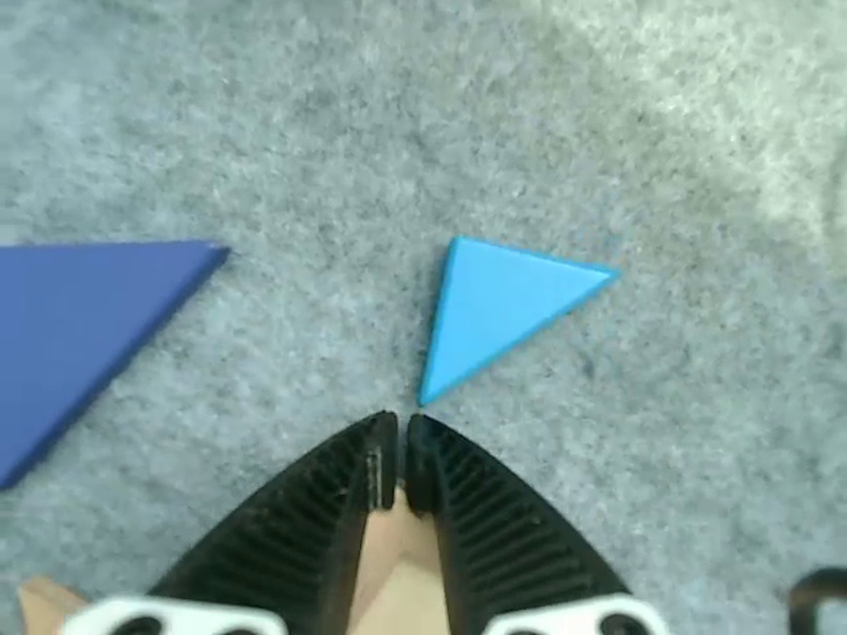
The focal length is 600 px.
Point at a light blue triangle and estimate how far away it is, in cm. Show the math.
Pixel: (504, 294)
Edges: (455, 240), (521, 341)
Size in pixels = √((521 - 455)² + (341 - 240)²) = 121 px
Physical size ≈ 2.3 cm
Distance from the camera = focal length × physical size / size in pixels = 600 × 2.3 / 121 = 11.4 cm
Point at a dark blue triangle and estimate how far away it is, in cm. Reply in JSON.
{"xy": [81, 304], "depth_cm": 11.3}
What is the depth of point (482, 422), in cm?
12.4
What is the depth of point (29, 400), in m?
0.11
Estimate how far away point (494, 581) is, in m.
0.08
